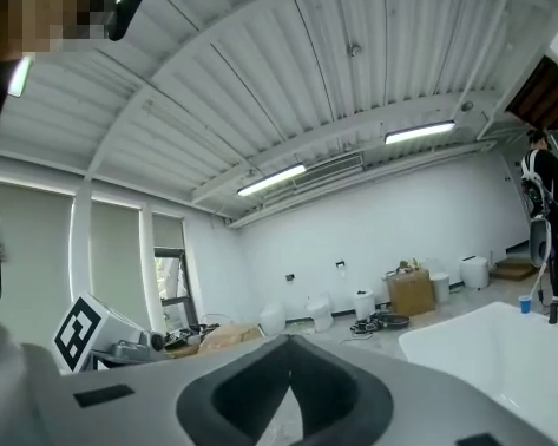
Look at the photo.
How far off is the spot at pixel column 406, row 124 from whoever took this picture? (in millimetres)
approx. 2275 millimetres

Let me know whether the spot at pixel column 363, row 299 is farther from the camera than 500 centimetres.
no

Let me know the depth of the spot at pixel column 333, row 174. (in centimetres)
approx. 296.4 centimetres

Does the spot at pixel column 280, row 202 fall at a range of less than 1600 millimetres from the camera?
no

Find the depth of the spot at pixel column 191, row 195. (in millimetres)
approx. 3031 millimetres

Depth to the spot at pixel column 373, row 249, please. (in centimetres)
approx. 307.9 centimetres

